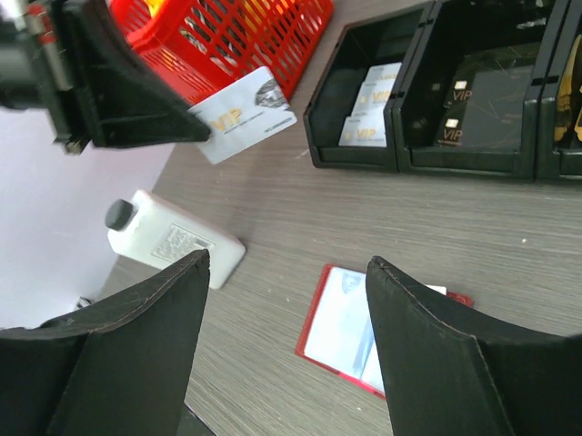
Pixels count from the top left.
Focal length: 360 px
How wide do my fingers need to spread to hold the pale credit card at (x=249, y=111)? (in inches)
2.6
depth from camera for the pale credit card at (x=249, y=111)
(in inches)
11.1
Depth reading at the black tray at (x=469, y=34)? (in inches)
14.5
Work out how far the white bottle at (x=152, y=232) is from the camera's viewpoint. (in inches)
16.1
